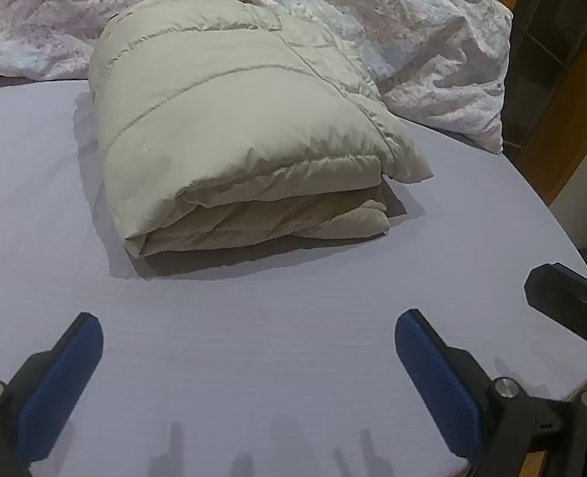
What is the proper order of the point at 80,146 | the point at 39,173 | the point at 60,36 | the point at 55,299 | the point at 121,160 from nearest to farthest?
the point at 55,299 < the point at 121,160 < the point at 39,173 < the point at 80,146 < the point at 60,36

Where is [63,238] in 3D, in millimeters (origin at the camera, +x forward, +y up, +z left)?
(224, -2, 172)

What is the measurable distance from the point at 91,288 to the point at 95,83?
19.7 cm

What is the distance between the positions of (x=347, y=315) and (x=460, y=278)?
0.155m

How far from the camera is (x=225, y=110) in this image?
0.719ft

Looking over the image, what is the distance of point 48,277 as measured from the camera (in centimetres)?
19.9

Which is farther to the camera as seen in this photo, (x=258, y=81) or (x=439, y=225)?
(x=439, y=225)

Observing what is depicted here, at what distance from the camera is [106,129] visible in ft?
0.774

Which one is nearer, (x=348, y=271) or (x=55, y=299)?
(x=55, y=299)

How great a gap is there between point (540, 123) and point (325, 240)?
1731mm

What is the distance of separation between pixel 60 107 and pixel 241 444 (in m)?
0.394

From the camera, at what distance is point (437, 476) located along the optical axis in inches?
7.53

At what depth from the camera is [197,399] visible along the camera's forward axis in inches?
7.38

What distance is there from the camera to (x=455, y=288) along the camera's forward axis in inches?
12.92

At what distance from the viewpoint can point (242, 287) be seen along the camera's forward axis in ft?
0.829

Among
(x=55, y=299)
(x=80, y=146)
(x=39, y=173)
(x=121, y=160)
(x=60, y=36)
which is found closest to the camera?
(x=55, y=299)

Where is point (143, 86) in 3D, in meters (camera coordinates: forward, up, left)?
(0.234, 0.116, 0.113)

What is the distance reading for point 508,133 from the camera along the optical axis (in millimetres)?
1407

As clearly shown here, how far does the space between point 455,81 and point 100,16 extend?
60.5 centimetres

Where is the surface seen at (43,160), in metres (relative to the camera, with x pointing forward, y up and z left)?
(0.265, 0.072, 0.234)

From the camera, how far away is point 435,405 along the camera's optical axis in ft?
0.284

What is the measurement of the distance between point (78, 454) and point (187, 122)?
216 millimetres

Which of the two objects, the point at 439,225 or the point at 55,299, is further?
the point at 439,225
